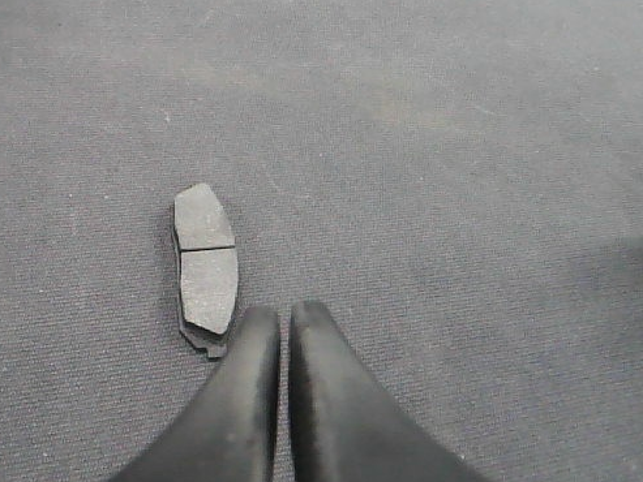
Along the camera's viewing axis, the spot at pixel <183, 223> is 377mm out.
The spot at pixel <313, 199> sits 425mm from the camera.
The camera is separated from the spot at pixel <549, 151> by 505mm.
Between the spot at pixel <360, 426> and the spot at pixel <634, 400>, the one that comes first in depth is the spot at pixel <360, 426>.
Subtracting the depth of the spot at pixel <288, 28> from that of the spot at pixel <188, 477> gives -451mm.
